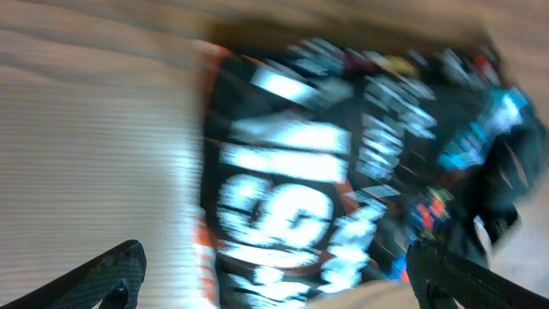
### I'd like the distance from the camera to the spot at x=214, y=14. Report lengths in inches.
5.8

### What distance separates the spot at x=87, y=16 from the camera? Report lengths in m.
0.136

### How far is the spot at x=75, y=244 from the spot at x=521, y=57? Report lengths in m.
0.332

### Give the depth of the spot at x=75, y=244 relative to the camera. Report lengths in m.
0.188

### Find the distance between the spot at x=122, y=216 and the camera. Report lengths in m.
0.186

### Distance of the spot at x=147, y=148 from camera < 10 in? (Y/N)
Y

